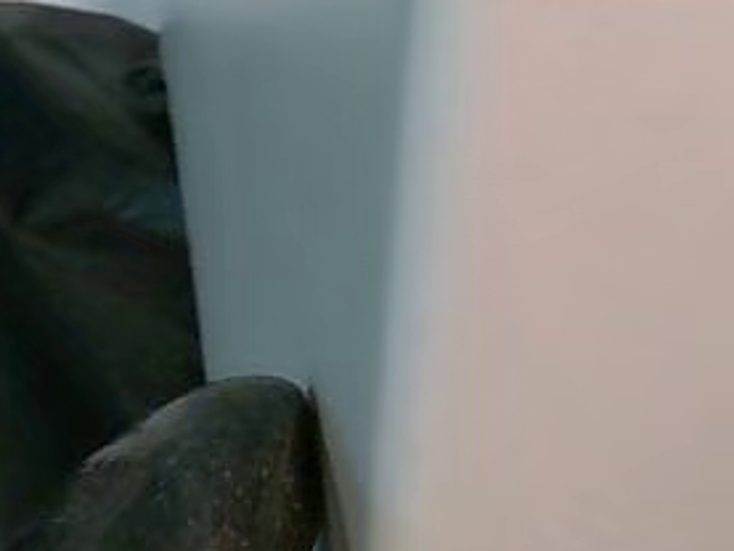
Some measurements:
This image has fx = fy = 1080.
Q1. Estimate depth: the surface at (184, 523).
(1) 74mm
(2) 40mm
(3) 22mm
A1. (1)

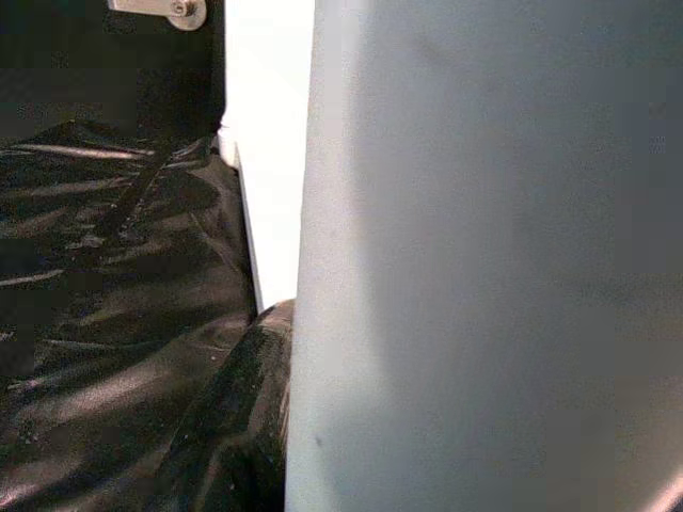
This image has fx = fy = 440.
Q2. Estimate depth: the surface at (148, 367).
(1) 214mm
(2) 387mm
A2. (1)

